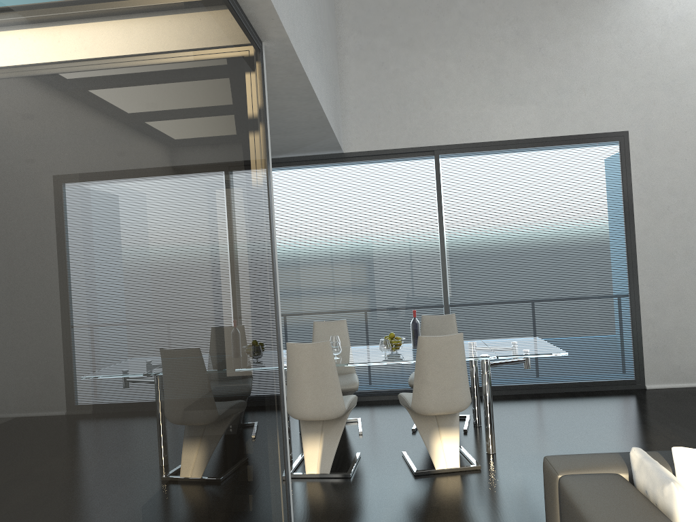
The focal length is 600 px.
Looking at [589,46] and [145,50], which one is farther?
[589,46]

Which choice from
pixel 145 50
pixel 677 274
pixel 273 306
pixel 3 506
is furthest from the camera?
pixel 677 274

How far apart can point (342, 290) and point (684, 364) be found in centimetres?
364

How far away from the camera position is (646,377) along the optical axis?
629 cm

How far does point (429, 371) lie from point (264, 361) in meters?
1.65

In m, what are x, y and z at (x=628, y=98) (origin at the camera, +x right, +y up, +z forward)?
(2.93, 1.70, 6.31)

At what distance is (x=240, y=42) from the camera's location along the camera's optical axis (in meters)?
2.76

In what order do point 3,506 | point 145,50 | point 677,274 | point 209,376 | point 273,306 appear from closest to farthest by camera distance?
1. point 3,506
2. point 145,50
3. point 209,376
4. point 273,306
5. point 677,274

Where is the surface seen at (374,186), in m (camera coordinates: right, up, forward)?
(0.29, 0.80, 6.51)

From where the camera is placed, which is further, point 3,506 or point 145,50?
point 145,50

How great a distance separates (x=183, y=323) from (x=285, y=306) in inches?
189

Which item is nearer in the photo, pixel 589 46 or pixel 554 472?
pixel 554 472

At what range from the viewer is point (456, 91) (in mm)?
6455

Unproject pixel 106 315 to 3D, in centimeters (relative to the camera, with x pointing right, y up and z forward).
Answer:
(-54, -12, 134)

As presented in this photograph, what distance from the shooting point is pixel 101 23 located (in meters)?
1.40

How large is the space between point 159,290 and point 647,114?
20.1 feet

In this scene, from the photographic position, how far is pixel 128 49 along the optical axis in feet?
5.07

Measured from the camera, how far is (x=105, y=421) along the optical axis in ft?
4.28

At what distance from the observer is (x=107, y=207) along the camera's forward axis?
1.37 metres

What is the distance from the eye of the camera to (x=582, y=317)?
634 centimetres

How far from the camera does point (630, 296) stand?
6.30m

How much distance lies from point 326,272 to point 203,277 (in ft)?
15.0

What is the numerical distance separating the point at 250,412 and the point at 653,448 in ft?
10.9
